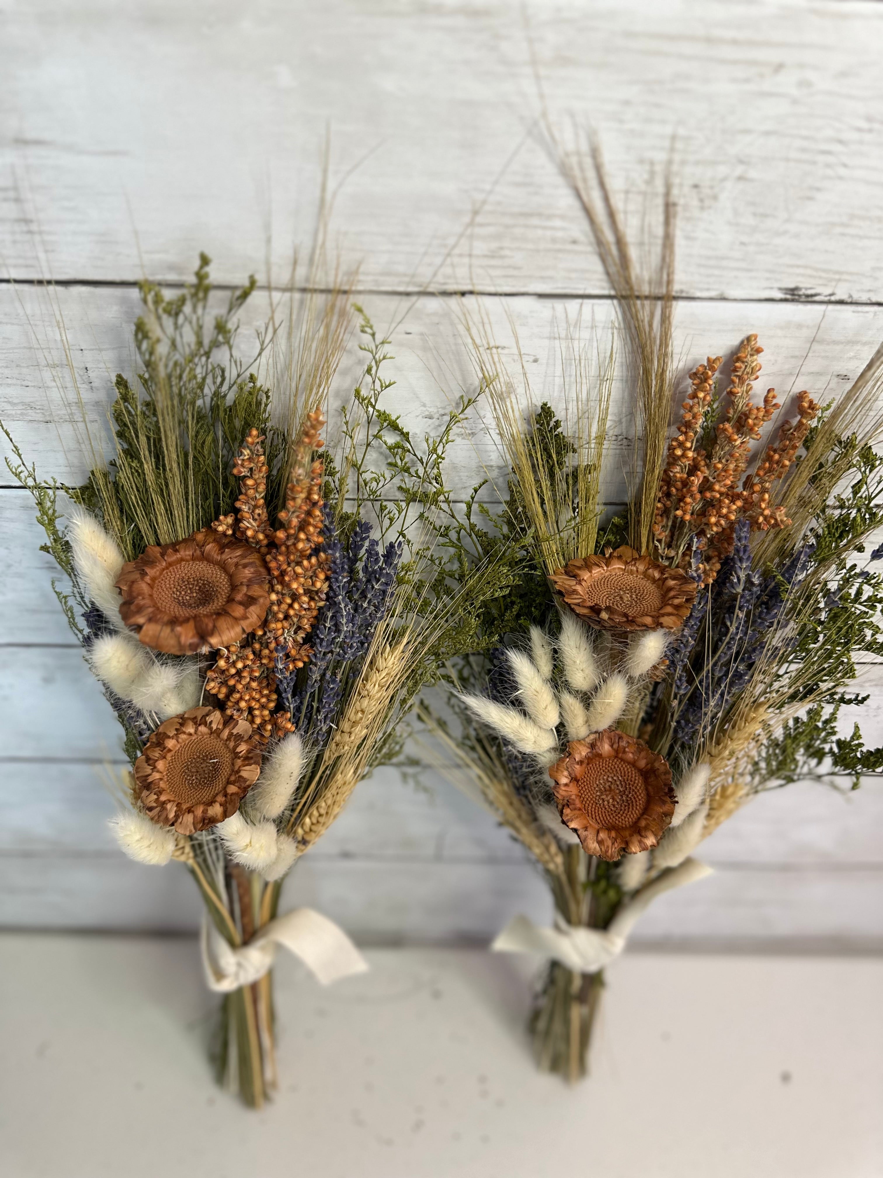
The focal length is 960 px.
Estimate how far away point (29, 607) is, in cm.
51.5
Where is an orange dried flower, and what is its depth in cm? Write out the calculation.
Position in the image: (286, 580)
Edge pixels: (255, 738), (310, 415)
Size in the image = √((310 − 255)² + (738 − 415)²) = 328 px
True size ≈ 14.1 cm
Depth = focal length × true size / size in the image = 960 × 14.1 / 328 = 41.3 cm
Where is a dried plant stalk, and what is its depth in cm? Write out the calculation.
Position in the image: (636, 318)
Edge pixels: (594, 141), (650, 548)
Size in the image = √((650 − 594)² + (548 − 141)²) = 411 px
True size ≈ 18.4 cm
Depth = focal length × true size / size in the image = 960 × 18.4 / 411 = 43.0 cm
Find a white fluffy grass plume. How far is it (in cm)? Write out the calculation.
Position in the image: (97, 562)
Edge pixels: (78, 508), (120, 629)
Size in the image = √((120 − 78)² + (629 − 508)²) = 128 px
True size ≈ 5.5 cm
Depth = focal length × true size / size in the image = 960 × 5.5 / 128 = 41.2 cm
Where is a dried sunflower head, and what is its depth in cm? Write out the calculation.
Position in the image: (194, 593)
Edge pixels: (120, 607), (269, 580)
Size in the image = √((269 − 120)² + (607 − 580)²) = 151 px
True size ≈ 6.4 cm
Depth = focal length × true size / size in the image = 960 × 6.4 / 151 = 40.7 cm
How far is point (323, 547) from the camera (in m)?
0.419
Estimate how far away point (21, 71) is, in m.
0.396
